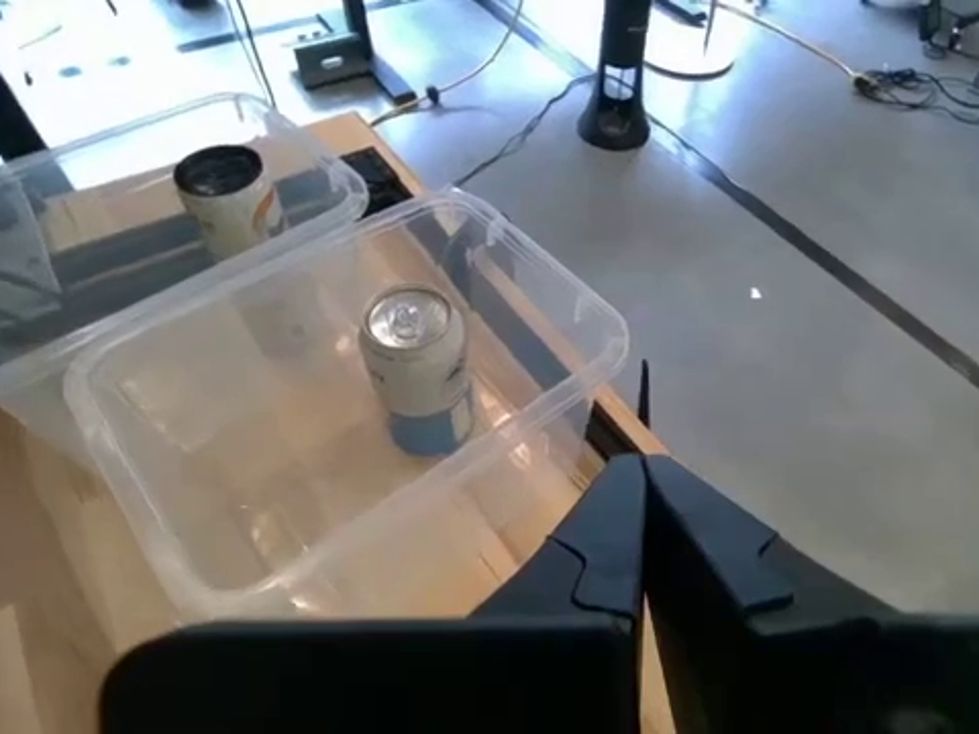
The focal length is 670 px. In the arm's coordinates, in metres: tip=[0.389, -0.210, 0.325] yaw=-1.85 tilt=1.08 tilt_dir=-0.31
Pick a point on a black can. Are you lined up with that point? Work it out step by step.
Black can: pixel (223, 194)
Going straight down, the gripper lands: below the image
Gap right in the image ≈ -0.236 m
Gap up in the image ≈ 0.306 m
Image right, in the arm's axes = (cos(yaw), sin(yaw)) = (cos(-1.85), sin(-1.85)) = (-0.276, -0.961)
Image up, in the arm's axes = (-sin(yaw), cos(yaw)) = (0.961, -0.276)
Move = gap right × image right + gap up × image up = -0.236 × (-0.276, -0.961) + 0.306 × (0.961, -0.276) = (0.359, 0.142) m
New position = tip + move = (0.389, -0.210) + (0.359, 0.142) = (0.748, -0.068) m
Length of the move = √(0.359² + 0.142²) = 0.386 m
Lined up (within 0.02 m)? 0.386 ≥ 0.02, so no
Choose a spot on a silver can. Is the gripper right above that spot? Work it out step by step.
Silver can: pixel (417, 368)
Going straight down, the gripper lands: below the image
Gap right in the image ≈ -0.101 m
Gap up in the image ≈ 0.208 m
Image right, in the arm's axes = (cos(yaw), sin(yaw)) = (cos(-1.85), sin(-1.85)) = (-0.276, -0.961)
Image up, in the arm's axes = (-sin(yaw), cos(yaw)) = (0.961, -0.276)
Move = gap right × image right + gap up × image up = -0.101 × (-0.276, -0.961) + 0.208 × (0.961, -0.276) = (0.228, 0.040) m
New position = tip + move = (0.389, -0.210) + (0.228, 0.040) = (0.617, -0.170) m
Length of the move = √(0.228² + 0.040²) = 0.231 m
Lined up (within 0.02 m)? 0.231 ≥ 0.02, so no
